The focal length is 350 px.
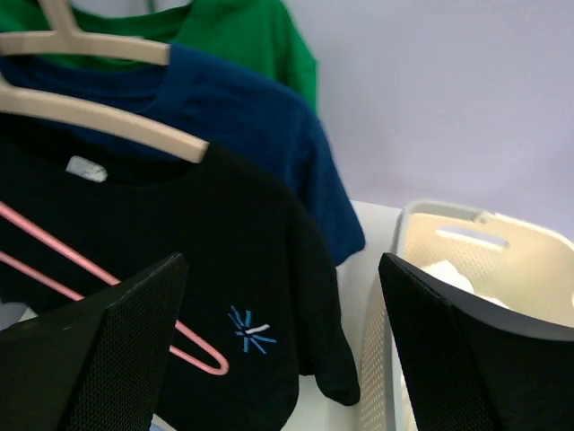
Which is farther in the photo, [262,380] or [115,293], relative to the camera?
[262,380]

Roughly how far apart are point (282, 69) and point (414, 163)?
0.395 m

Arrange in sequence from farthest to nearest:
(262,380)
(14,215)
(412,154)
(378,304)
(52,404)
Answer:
(412,154), (378,304), (262,380), (14,215), (52,404)

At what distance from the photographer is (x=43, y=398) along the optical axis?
0.063 meters

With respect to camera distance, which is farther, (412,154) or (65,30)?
(412,154)

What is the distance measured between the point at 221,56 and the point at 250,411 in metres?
0.370

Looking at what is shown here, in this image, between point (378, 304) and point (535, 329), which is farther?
point (378, 304)

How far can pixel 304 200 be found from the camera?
37.1 cm

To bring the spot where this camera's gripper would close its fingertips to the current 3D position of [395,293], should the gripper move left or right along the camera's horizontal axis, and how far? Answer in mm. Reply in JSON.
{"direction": "right", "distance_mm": 42}

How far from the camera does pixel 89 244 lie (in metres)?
0.301

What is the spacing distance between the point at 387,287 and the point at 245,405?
0.273 meters

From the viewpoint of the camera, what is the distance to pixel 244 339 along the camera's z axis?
31.0 cm

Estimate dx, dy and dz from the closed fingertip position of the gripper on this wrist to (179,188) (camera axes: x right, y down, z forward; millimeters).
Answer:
(-73, -40, 92)

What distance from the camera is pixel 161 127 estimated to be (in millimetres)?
228

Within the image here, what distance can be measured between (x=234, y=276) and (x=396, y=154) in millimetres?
505

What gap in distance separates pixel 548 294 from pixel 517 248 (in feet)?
0.258

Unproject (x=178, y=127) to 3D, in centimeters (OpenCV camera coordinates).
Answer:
(-10.6, -8.7, 33.6)

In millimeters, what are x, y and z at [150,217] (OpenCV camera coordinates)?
(-105, -1, 266)

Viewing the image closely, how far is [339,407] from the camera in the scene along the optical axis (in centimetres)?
50.5

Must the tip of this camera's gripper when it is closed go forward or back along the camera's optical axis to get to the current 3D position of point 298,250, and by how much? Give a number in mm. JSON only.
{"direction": "forward", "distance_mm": 106}

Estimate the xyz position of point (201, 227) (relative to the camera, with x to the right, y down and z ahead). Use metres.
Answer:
(-0.063, 0.006, 0.253)

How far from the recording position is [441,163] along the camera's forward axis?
0.673m

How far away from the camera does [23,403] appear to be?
60 millimetres

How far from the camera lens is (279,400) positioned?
1.146ft

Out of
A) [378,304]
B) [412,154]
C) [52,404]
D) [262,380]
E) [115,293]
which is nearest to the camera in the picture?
[52,404]

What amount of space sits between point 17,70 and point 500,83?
0.626m

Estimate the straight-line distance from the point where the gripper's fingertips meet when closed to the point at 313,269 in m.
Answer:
0.133
